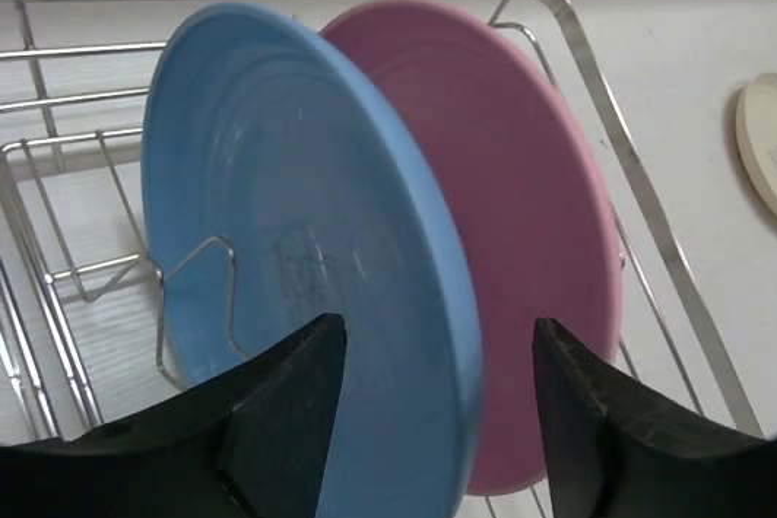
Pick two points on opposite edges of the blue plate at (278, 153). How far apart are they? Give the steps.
Actual size ≈ 17.4 cm
Opposite edges: (189, 20), (451, 516)
Size in pixels = √((451 - 189)² + (516 - 20)²) = 561 px
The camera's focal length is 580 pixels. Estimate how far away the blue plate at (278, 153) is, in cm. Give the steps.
Distance from the camera = focal length · actual size / size in pixels = 580 · 17.4 / 561 = 18.0 cm
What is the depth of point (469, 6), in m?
0.46
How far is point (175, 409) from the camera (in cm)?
8.5
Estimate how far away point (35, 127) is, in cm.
28.0
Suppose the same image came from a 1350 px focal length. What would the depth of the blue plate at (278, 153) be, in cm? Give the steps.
Distance from the camera = focal length · actual size / size in pixels = 1350 · 17.4 / 561 = 41.9 cm
